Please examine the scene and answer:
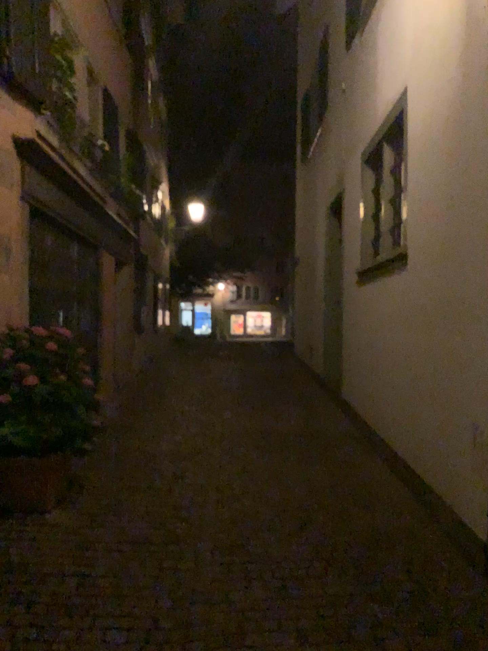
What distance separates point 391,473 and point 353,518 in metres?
0.93

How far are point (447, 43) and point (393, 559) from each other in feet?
10.2

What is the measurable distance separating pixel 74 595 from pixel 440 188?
324 cm

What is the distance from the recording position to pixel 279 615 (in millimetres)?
2631

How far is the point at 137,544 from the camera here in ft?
11.0

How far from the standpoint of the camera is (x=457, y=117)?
10.9ft

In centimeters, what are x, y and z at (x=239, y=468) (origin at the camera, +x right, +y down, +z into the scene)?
(-4, 130, 478)

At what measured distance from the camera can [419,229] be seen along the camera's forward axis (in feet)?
13.2

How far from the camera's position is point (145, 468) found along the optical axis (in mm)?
4750

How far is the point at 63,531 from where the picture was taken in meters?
3.47

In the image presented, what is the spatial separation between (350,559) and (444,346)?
142 centimetres

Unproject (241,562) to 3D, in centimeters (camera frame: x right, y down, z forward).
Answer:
(-1, 140, 314)

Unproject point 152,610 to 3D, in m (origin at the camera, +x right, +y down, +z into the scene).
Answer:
(-0.44, 1.43, 2.69)

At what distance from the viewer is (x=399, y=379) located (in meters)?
4.52

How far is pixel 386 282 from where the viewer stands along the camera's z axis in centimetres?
498

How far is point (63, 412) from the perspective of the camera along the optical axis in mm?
3926

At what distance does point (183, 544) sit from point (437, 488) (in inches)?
66.7
